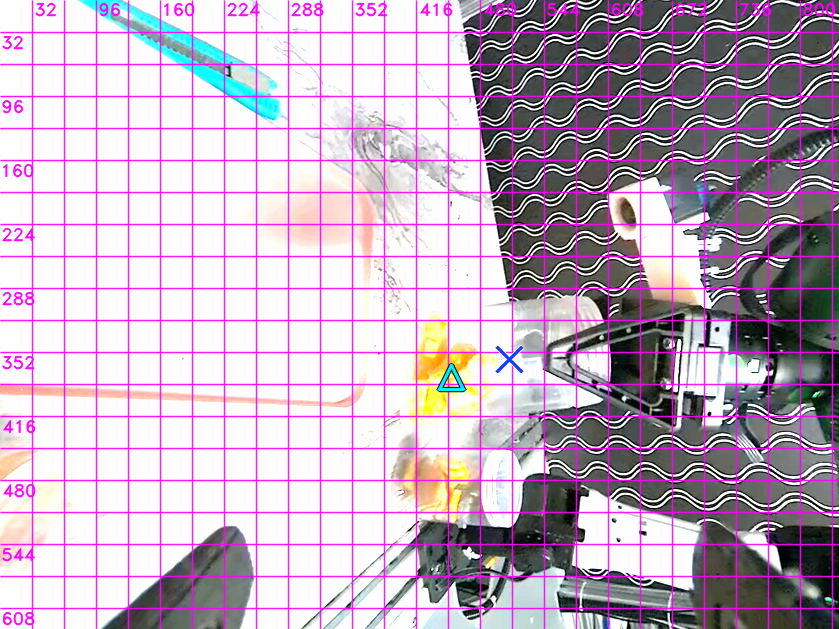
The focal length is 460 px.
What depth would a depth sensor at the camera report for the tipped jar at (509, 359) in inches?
10.9
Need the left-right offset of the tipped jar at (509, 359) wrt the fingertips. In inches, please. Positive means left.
-0.9
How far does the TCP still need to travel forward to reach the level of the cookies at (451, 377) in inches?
5.9
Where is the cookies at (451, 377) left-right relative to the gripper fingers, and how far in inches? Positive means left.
0.5
